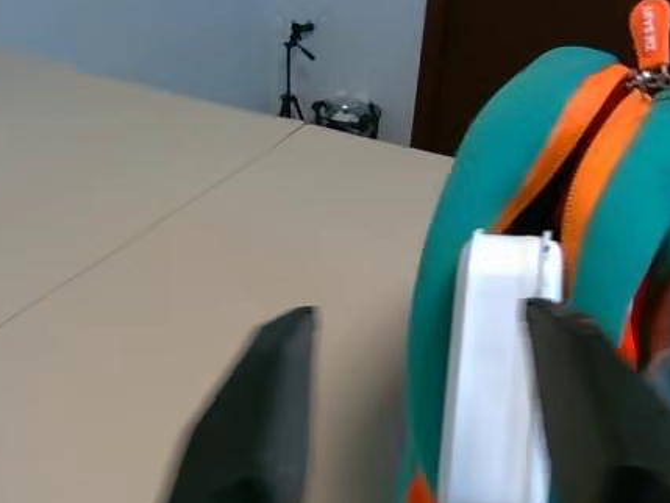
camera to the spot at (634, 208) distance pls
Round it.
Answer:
The range from the camera to the spot at (634, 208) is 18 centimeters.
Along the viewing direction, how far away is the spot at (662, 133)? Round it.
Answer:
From where the picture was taken, the spot at (662, 133) is about 19 centimeters away.
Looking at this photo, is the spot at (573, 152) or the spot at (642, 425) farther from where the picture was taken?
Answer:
Of the pair the spot at (573, 152) and the spot at (642, 425), the one farther out is the spot at (573, 152).
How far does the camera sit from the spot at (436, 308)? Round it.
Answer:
Along the camera's viewing axis, the spot at (436, 308) is 21 centimeters out.
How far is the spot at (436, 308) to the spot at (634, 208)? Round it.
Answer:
A straight line from the spot at (436, 308) to the spot at (634, 208) would be 7 centimeters long.
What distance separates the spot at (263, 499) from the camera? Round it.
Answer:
Looking through the camera, the spot at (263, 499) is about 8 centimeters away.
